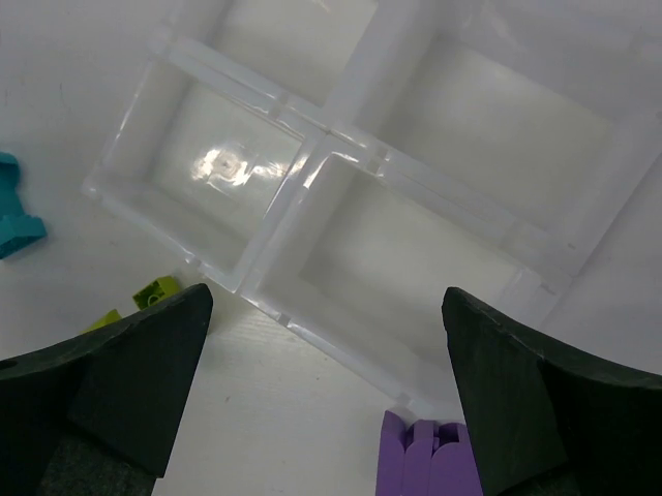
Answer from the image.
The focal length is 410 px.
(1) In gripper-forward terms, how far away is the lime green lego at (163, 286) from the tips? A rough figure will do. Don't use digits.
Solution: One hundred four millimetres.
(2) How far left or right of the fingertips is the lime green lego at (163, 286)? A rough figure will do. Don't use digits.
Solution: Left: one hundred thirty-nine millimetres.
